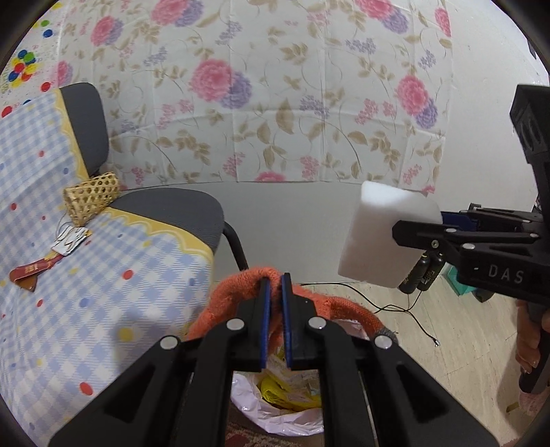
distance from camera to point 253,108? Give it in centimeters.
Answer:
43
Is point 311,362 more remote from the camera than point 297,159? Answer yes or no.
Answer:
No
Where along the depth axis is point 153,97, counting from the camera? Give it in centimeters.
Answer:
40
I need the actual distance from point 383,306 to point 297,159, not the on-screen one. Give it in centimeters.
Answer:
61
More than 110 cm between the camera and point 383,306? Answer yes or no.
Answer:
No
